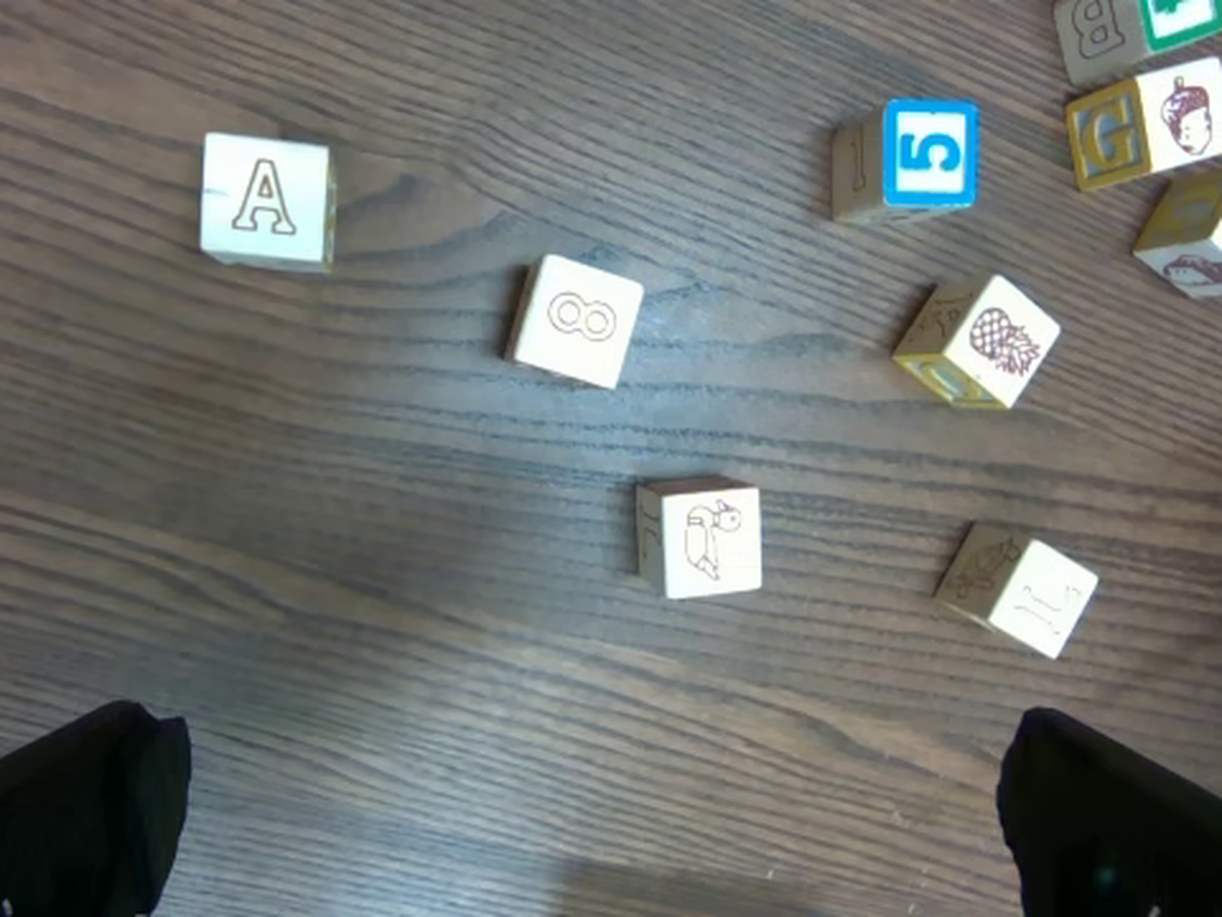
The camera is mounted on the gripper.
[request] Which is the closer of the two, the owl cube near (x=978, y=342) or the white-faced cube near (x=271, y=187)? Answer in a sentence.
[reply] Between the white-faced cube near (x=271, y=187) and the owl cube near (x=978, y=342), the nearer to the camera turns out to be the white-faced cube.
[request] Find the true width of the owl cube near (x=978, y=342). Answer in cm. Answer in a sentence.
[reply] Measured across, the owl cube near (x=978, y=342) comes to 3.9 cm.
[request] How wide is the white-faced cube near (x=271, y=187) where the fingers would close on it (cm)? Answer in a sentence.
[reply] The white-faced cube near (x=271, y=187) has a width of 3.2 cm.
